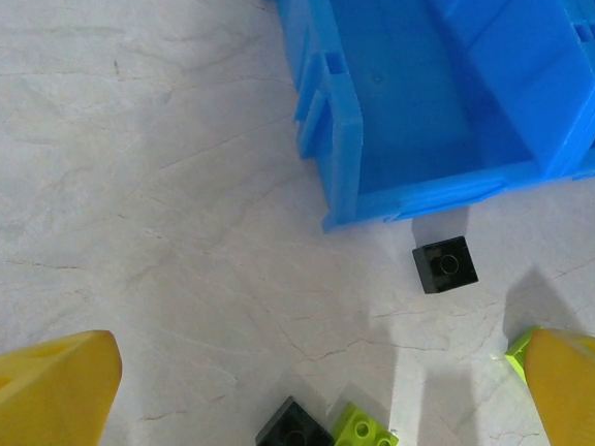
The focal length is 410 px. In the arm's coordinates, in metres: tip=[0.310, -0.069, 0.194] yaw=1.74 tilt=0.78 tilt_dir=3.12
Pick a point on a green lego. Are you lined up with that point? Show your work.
Green lego: at (355, 429)
Going straight down, the gripper lands at: (269, 337)
Gap right in the picture ≈ 0.050 m
Gap up in the picture ≈ -0.051 m
Picture right, in the arm's axes = (cos(yaw), sin(yaw)) = (cos(1.74), sin(1.74)) = (-0.168, 0.986)
Picture up, in the arm's axes = (-sin(yaw), cos(yaw)) = (-0.986, -0.168)
Move = gap right × picture right + gap up × picture up = 0.050 × (-0.168, 0.986) + (-0.051) × (-0.986, -0.168) = (0.042, 0.058) m
New position = tip + move = (0.310, -0.069) + (0.042, 0.058) = (0.352, -0.011) m
Distance to move = √(0.042² + 0.058²) = 0.072 m
Lined up (within 0.02 m)? 0.072 ≥ 0.02, so no
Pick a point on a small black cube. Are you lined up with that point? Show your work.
Small black cube: at (444, 264)
Going straight down, the gripper lands at: (269, 337)
Gap right in the picture ≈ 0.112 m
Gap up in the picture ≈ 0.045 m
Picture right, in the arm's axes = (cos(yaw), sin(yaw)) = (cos(1.74), sin(1.74)) = (-0.168, 0.986)
Picture up, in the arm's axes = (-sin(yaw), cos(yaw)) = (-0.986, -0.168)
Move = gap right × picture right + gap up × picture up = 0.112 × (-0.168, 0.986) + 0.045 × (-0.986, -0.168) = (-0.063, 0.103) m
New position = tip + move = (0.310, -0.069) + (-0.063, 0.103) = (0.247, 0.034) m
Distance to move = √((-0.063)² + 0.103²) = 0.121 m
Lined up (within 0.02 m)? 0.121 ≥ 0.02, so no
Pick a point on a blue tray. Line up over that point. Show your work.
Blue tray: at (459, 74)
Going straight down, the gripper lands at: (269, 337)
Gap right in the picture ≈ 0.141 m
Gap up in the picture ≈ 0.195 m
Picture right, in the arm's axes = (cos(yaw), sin(yaw)) = (cos(1.74), sin(1.74)) = (-0.168, 0.986)
Picture up, in the arm's axes = (-sin(yaw), cos(yaw)) = (-0.986, -0.168)
Move = gap right × picture right + gap up × picture up = 0.141 × (-0.168, 0.986) + 0.195 × (-0.986, -0.168) = (-0.216, 0.106) m
New position = tip + move = (0.310, -0.069) + (-0.216, 0.106) = (0.094, 0.037) m
Distance to move = √((-0.216)² + 0.106²) = 0.241 m
Lined up to begin with (within 0.02 m)? 0.241 ≥ 0.02, so no
